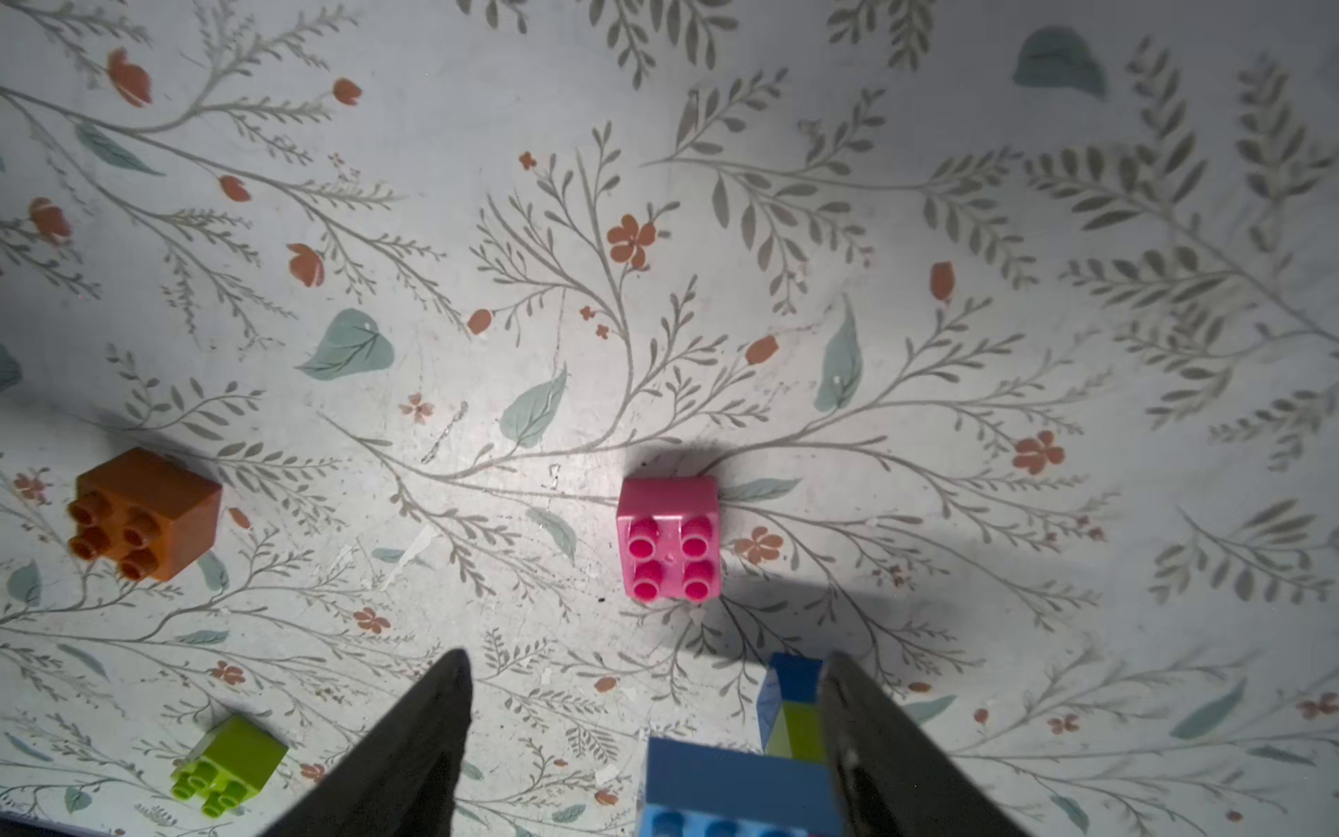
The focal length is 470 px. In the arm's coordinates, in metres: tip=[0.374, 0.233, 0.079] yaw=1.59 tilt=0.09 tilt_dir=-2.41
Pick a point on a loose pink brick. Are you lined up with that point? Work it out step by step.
Loose pink brick: pixel (670, 539)
Going straight down, the gripper lands at: (664, 519)
Offset right in the picture ≈ 0.003 m
Offset up in the picture ≈ -0.006 m
Picture right, in the arm's axes = (cos(yaw), sin(yaw)) = (cos(1.59), sin(1.59)) = (-0.019, 1.000)
Picture up, in the arm's axes = (-sin(yaw), cos(yaw)) = (-1.000, -0.019)
Move = offset right × picture right + offset up × picture up = 0.003 × (-0.019, 1.000) + (-0.006) × (-1.000, -0.019) = (0.006, 0.003) m
Goal = tip + move = (0.374, 0.233) + (0.006, 0.003) = (0.380, 0.236) m
Distance to move = √(0.006² + 0.003²) = 0.007 m
Lined up (within 0.02 m)? 0.007 < 0.02, so yes
